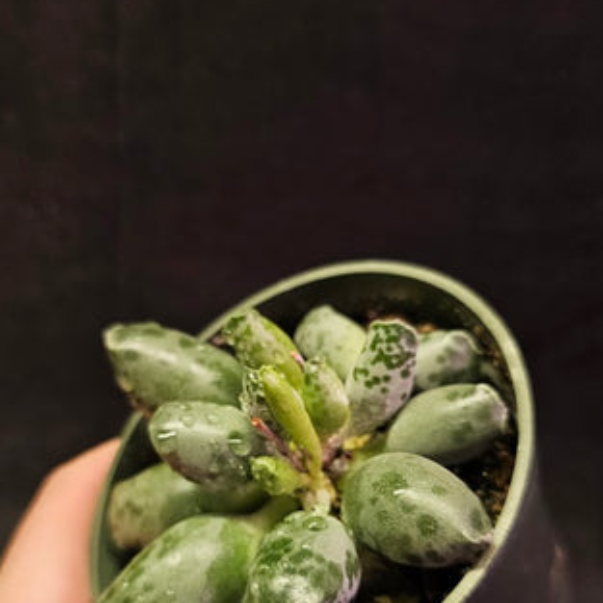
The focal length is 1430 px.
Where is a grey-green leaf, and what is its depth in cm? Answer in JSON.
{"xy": [180, 588], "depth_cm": 21.8}
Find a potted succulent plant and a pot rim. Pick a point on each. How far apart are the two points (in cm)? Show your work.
Potted succulent plant: pixel (328, 499), depth ≈ 23.1 cm
Pot rim: pixel (465, 580), depth ≈ 22.0 cm
Difference across the image ≈ 2.4 cm
Depth difference = 23.1 − 22.0 = 1.1 cm
Total distance = √(difference across the image² + depth difference²) = √(2.4² + 1.1²) = 2.6 cm
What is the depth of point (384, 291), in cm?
26.4
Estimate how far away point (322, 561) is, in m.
0.210
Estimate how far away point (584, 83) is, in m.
0.322
